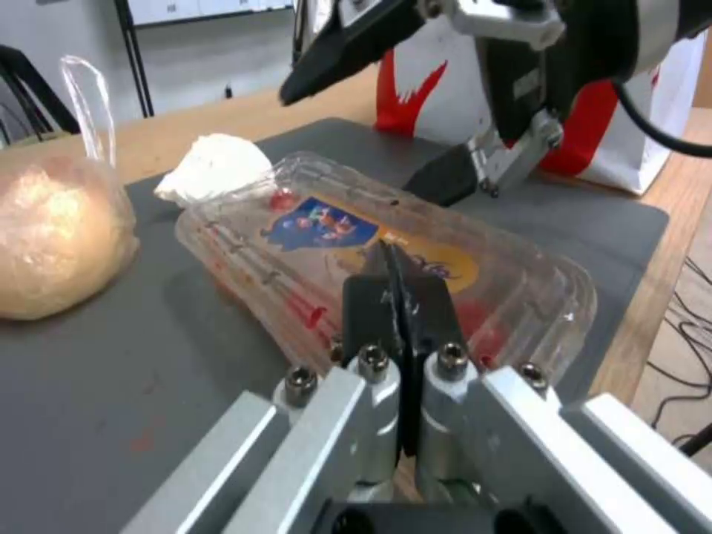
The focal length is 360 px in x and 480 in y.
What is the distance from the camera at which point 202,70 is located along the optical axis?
2654 millimetres

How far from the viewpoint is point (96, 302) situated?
0.734ft

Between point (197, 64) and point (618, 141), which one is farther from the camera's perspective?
point (197, 64)

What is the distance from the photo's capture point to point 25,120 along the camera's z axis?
198.9 centimetres

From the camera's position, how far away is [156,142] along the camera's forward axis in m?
0.477

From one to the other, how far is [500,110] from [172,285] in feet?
0.691

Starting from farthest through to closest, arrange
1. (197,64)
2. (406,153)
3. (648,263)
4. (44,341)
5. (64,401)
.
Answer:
(197,64) → (406,153) → (648,263) → (44,341) → (64,401)

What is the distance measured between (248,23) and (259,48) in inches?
6.35

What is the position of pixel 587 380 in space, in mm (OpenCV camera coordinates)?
(111, 40, 171)

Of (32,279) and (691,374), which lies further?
(691,374)

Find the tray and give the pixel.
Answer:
[315, 268]

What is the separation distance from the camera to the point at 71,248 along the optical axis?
210 millimetres

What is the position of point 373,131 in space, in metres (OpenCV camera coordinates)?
(0.024, -0.133, 0.466)

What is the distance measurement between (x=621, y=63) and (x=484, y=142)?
0.067 m

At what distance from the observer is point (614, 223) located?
27.7 centimetres

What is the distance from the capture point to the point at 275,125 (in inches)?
20.00

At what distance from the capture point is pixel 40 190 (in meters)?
0.209

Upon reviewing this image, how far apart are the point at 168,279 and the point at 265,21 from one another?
3.082 m
